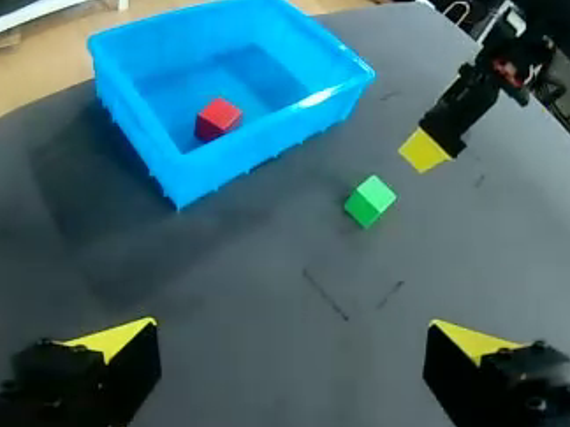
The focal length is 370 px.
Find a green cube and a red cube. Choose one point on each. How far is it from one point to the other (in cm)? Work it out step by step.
Green cube: at (370, 199), depth ≈ 31.3 cm
Red cube: at (217, 116), depth ≈ 31.0 cm
Difference in the image plane ≈ 14.9 cm
Depth difference = 31.3 - 31.0 = 0.3 cm
Total distance = √(difference in the image plane² + depth difference²) = √(14.9² + 0.3²) = 14.9 cm
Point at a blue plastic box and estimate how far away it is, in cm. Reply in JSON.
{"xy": [252, 51], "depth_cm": 42.4}
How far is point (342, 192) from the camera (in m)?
0.347
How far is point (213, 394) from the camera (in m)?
0.216
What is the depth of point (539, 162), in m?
0.507
